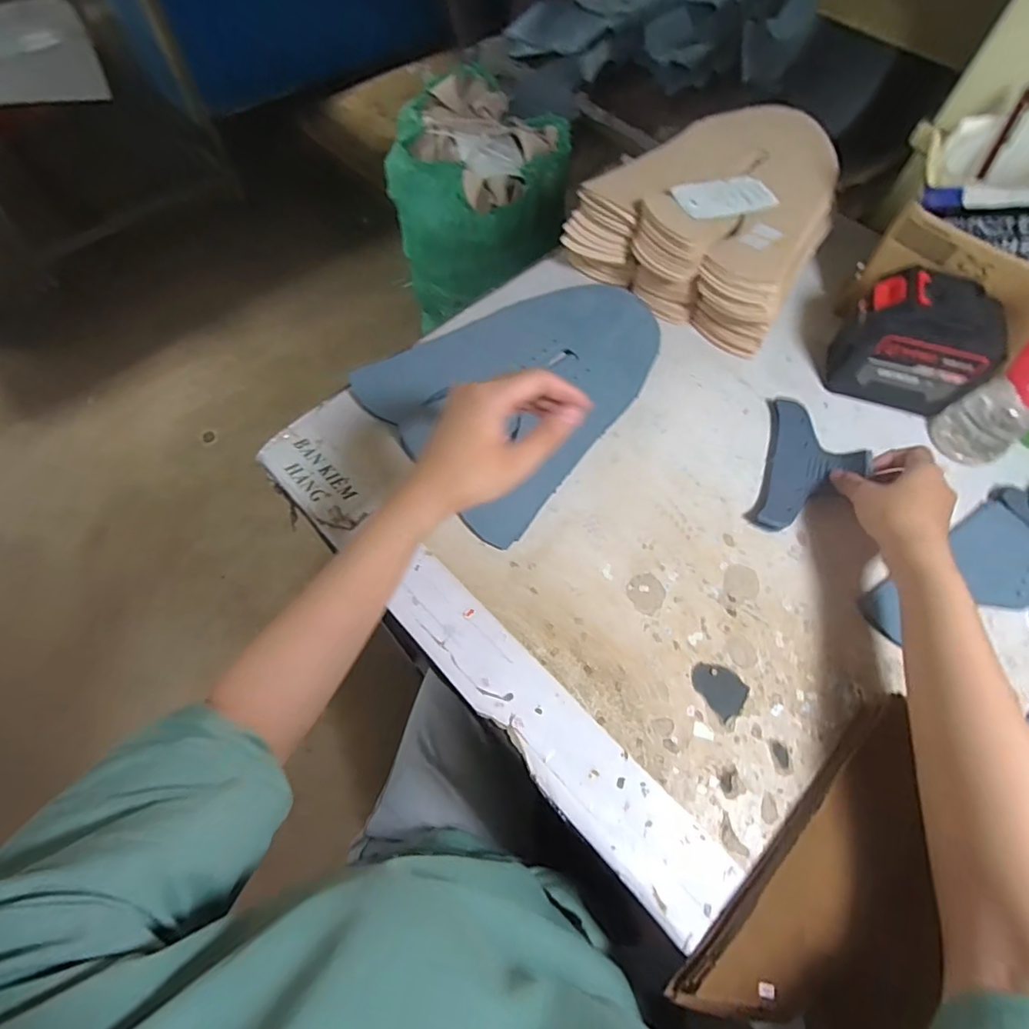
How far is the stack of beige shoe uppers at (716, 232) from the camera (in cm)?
58.0
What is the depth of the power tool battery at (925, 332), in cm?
50.0
